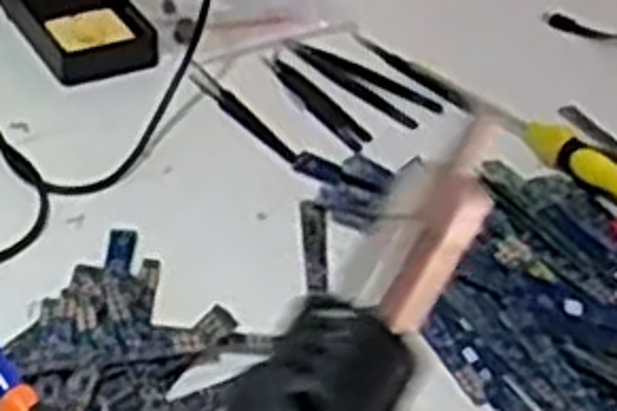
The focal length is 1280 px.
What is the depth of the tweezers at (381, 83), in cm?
83.5
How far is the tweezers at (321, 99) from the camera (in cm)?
83.0
